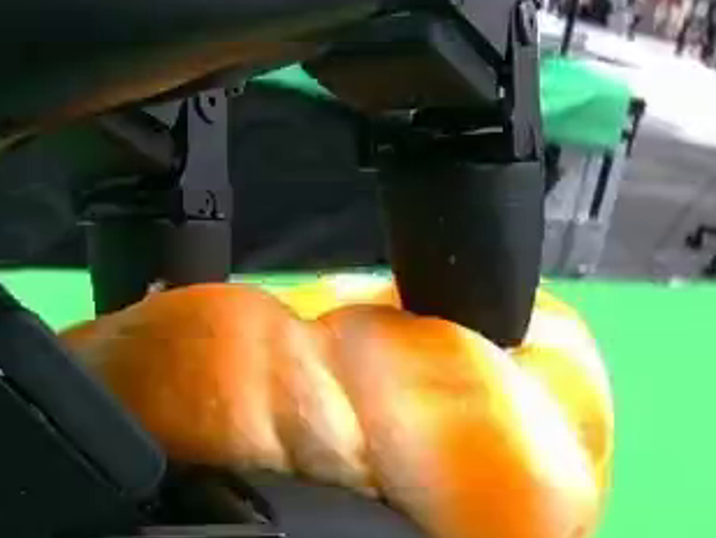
Determine the additional camera distance of the surface at x=608, y=91 over the surface at x=617, y=383. [inches] Use a full sentence.
=> The difference in camera distance, the surface at x=608, y=91 minus the surface at x=617, y=383, is 17.4 in.
The surface at x=262, y=207: more than 20 in from the lens or not? Yes or no?
=> yes
What's the spatial distance between the surface at x=237, y=263 and the surface at x=307, y=184? [inches] Use a full sentence.
=> distance from the surface at x=237, y=263 to the surface at x=307, y=184 is roughly 3.8 in
distance from the surface at x=617, y=383 to the surface at x=262, y=207? [inches] Use a full sentence.
=> A string stretched from the surface at x=617, y=383 to the surface at x=262, y=207 would measure 17.9 in.
Estimate the camera's range to the surface at x=237, y=263. [inches] Use a full sentence.
=> The camera depth at the surface at x=237, y=263 is 33.1 in.
In three-dimensional space, how far apart are the surface at x=297, y=75 and the surface at x=617, y=137? [inches] Use a full sentence.
=> Between the surface at x=297, y=75 and the surface at x=617, y=137, the distance is 13.0 in.
How far back from the lens is the surface at x=297, y=75? [inches] Use a full sentence.
=> Looking through the camera, the surface at x=297, y=75 is about 31.0 in away.
